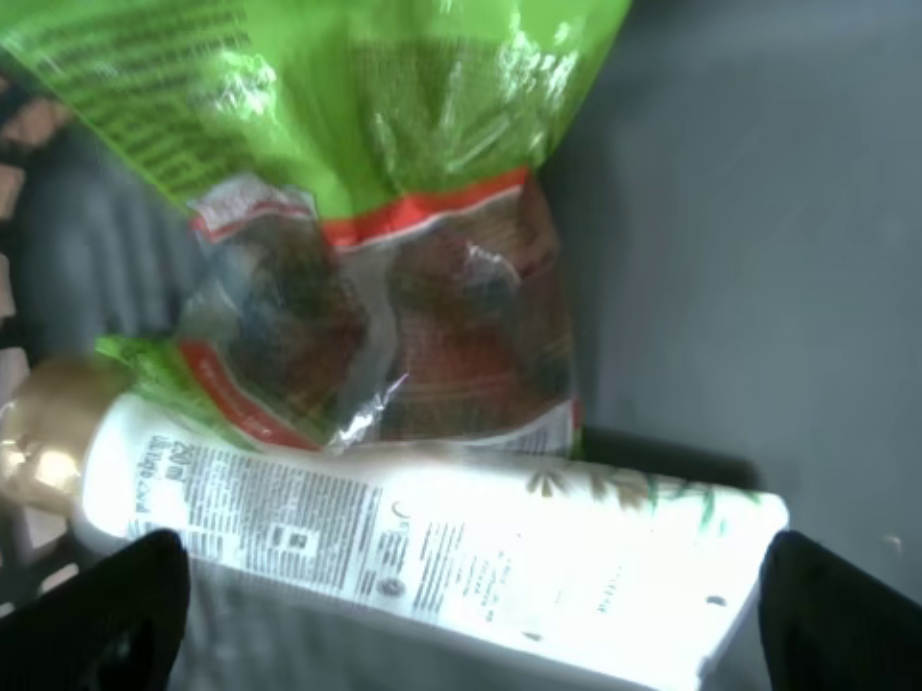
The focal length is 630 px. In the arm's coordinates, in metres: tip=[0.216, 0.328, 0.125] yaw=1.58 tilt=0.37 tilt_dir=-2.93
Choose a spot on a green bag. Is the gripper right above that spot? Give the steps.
Green bag: at (327, 116)
Spot straight below the gripper: (481, 452)
Error right in the image ≈ -0.035 m
Error up in the image ≈ 0.081 m
Image right, in the arm's axes = (cos(yaw), sin(yaw)) = (cos(1.58), sin(1.58)) = (-0.009, 1.000)
Image up, in the arm's axes = (-sin(yaw), cos(yaw)) = (-1.000, -0.009)
Move = error right * image right + error up * image up = -0.035 * (-0.009, 1.000) + 0.081 * (-1.000, -0.009) = (-0.081, -0.036) m
New position = tip + move = (0.216, 0.328) + (-0.081, -0.036) = (0.135, 0.292) m
Length of the move = sqrt((-0.081)^2 + (-0.036)^2) = 0.089 m
Lined up (within 0.02 m)? 0.089 >= 0.02, so no
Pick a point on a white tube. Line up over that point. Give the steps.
White tube: at (427, 548)
Spot straight below the gripper: (481, 452)
Error right in the image ≈ -0.014 m
Error up in the image ≈ -0.028 m
Image right, in the arm's axes = (cos(yaw), sin(yaw)) = (cos(1.58), sin(1.58)) = (-0.009, 1.000)
Image up, in the arm's axes = (-sin(yaw), cos(yaw)) = (-1.000, -0.009)
Move = error right * image right + error up * image up = -0.014 * (-0.009, 1.000) + (-0.028) * (-1.000, -0.009) = (0.028, -0.014) m
New position = tip + move = (0.216, 0.328) + (0.028, -0.014) = (0.244, 0.314) m
Length of the move = sqrt(0.028^2 + (-0.014)^2) = 0.031 m
Lined up before moving (within 0.02 m)? 0.031 >= 0.02, so no
